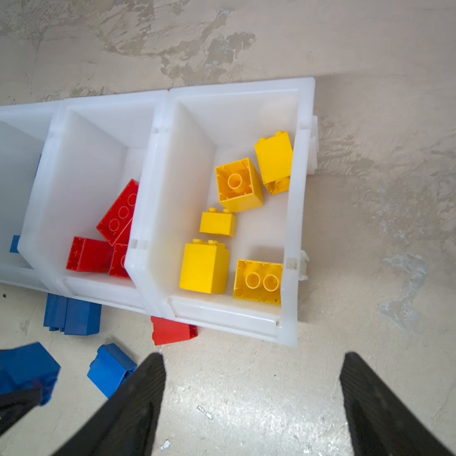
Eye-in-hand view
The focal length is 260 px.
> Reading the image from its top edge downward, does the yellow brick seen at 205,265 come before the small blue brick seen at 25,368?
yes
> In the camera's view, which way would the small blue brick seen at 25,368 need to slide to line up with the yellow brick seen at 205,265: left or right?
right
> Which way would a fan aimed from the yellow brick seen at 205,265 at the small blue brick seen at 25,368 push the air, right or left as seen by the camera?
left
